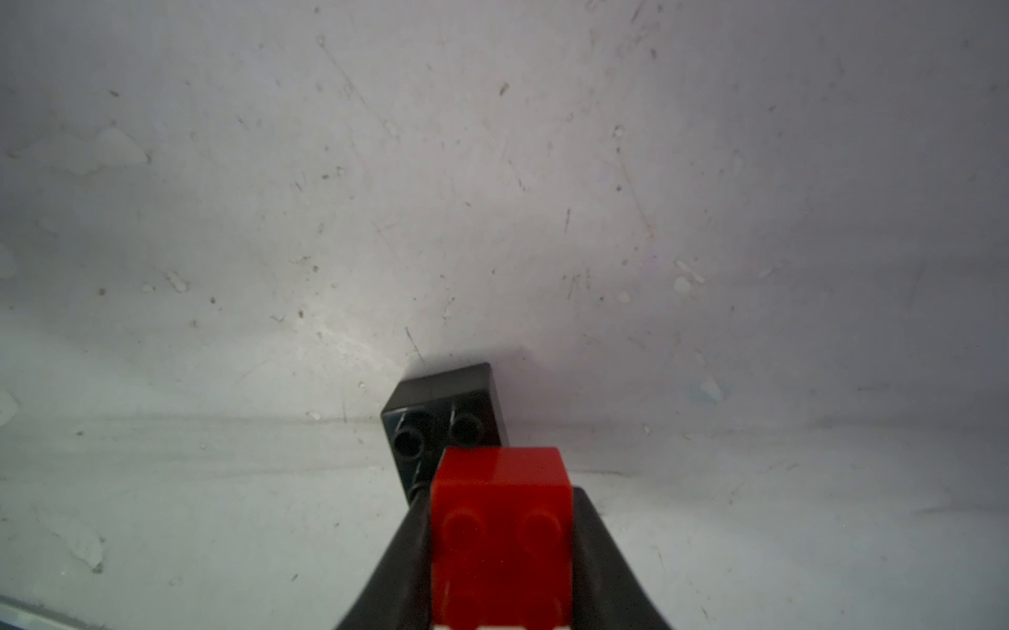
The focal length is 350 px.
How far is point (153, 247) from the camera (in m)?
0.107
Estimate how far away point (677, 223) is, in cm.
10.8
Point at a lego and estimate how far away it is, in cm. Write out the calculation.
Location: (499, 491)
Edges: (432, 538), (571, 538)
Apparent size = 571 − 432 = 139 px
Physical size ≈ 3.1 cm
Depth = focal length × physical size ÷ apparent size = 350 × 3.1 ÷ 139 = 7.8 cm
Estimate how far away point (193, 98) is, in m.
0.099
